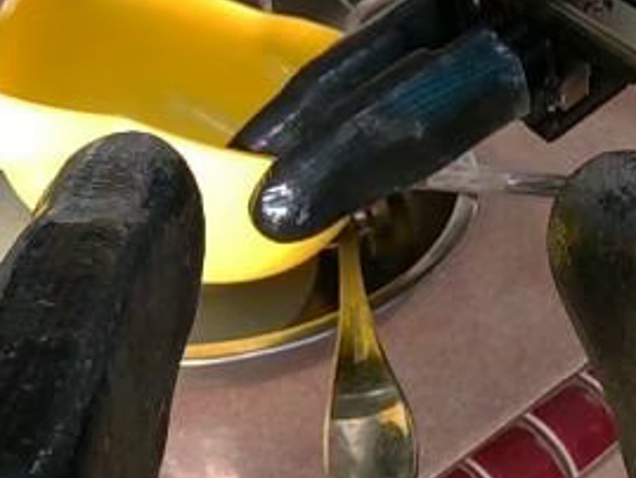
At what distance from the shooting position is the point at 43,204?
0.087m

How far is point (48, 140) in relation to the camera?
0.209 metres

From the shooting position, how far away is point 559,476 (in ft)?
0.737

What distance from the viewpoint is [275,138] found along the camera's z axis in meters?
0.217

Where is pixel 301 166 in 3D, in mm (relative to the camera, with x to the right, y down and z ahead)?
(-4, -16, 203)

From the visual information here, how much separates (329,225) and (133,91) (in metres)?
0.119

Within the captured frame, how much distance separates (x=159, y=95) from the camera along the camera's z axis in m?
0.306

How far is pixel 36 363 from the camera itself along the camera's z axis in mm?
65

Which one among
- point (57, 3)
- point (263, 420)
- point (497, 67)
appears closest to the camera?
point (497, 67)

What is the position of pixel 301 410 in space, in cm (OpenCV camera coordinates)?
(-0.4, 4.1, 23.9)

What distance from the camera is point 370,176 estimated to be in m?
0.204

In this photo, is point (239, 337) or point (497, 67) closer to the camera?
point (497, 67)

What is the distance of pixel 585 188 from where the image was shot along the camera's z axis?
100mm

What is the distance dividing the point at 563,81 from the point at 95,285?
17.0cm

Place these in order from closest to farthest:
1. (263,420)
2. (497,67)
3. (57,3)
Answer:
(497,67) < (263,420) < (57,3)

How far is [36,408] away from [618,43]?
0.537 feet

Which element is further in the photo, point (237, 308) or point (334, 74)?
point (237, 308)

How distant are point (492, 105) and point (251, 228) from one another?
0.060m

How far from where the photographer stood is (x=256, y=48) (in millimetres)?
304

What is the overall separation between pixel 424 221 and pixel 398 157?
0.067 metres

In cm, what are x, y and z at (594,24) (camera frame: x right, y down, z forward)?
(5.9, -4.6, 20.0)

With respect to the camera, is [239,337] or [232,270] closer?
[232,270]

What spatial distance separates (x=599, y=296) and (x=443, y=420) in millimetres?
142
